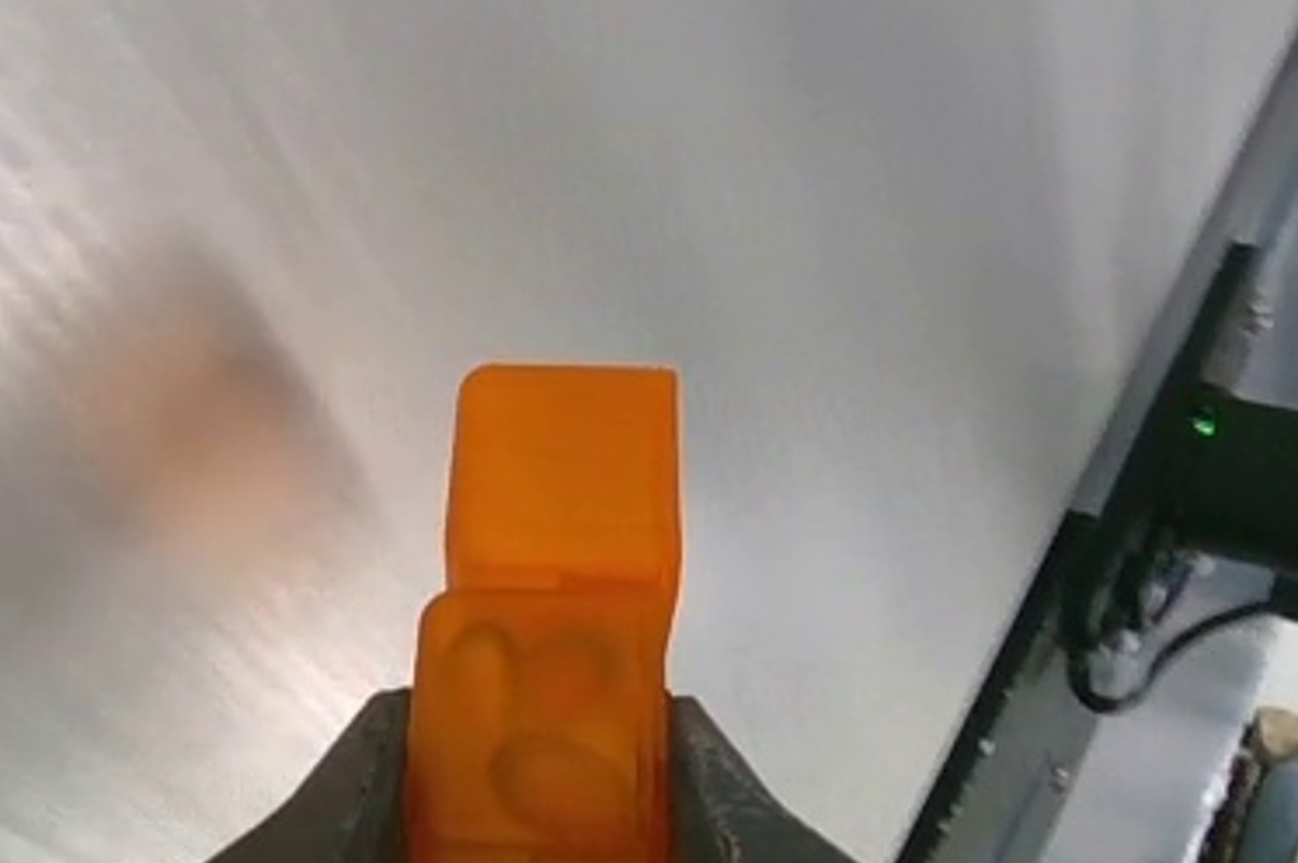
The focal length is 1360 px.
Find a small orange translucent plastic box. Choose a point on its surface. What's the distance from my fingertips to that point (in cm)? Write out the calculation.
Where the fingertips would meet: at (541, 722), depth ≈ 14.9 cm
Small orange translucent plastic box: at (541, 697), depth ≈ 12.7 cm
Ahead = object depth - fingertip depth = 12.7 - 14.9 = -2.2 cm
Right of the fingertips ≈ 0.0 cm
Down from the fingertips ≈ -0.5 cm
Distance = √(ahead² + right² + down²) = √((-2.2)² + 0.0² + (-0.5)²) = 2.3 cm
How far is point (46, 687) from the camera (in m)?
0.146
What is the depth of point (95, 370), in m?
0.142
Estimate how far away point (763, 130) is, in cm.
23.8
